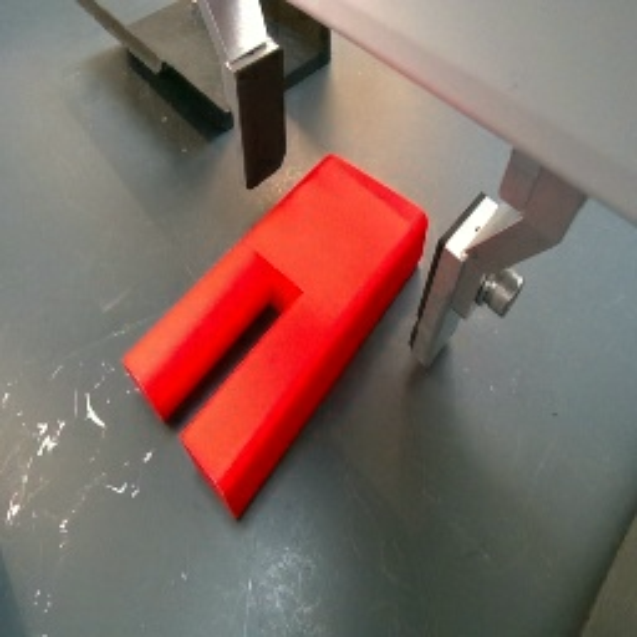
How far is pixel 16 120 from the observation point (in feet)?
0.734

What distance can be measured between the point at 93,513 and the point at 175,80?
0.143m

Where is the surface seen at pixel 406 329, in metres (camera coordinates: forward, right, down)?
(0.142, 0.035, 0.002)

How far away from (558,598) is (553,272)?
91 mm

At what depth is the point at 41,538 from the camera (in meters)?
0.114

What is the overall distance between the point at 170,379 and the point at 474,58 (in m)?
0.101

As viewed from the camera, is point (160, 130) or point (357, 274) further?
point (160, 130)

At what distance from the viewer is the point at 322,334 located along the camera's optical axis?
0.118 meters

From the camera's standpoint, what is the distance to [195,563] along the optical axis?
0.108 meters

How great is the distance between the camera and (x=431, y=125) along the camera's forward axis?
0.201 metres

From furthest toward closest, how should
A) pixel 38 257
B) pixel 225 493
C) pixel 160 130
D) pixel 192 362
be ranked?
pixel 160 130
pixel 38 257
pixel 192 362
pixel 225 493

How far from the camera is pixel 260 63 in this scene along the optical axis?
13.1 centimetres

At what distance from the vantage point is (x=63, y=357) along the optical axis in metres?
0.144

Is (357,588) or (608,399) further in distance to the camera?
(608,399)

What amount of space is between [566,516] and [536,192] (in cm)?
7.2

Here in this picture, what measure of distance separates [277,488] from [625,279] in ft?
0.469

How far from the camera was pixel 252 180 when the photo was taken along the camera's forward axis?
15.4cm

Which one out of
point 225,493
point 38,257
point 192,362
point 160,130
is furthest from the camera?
point 160,130

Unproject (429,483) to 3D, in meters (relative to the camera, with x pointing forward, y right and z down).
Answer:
(0.116, 0.035, 0.036)

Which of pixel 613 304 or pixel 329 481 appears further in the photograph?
pixel 613 304

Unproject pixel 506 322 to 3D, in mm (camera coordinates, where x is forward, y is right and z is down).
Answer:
(141, 71, 0)

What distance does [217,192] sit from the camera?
0.184m

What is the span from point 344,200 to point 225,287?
51mm
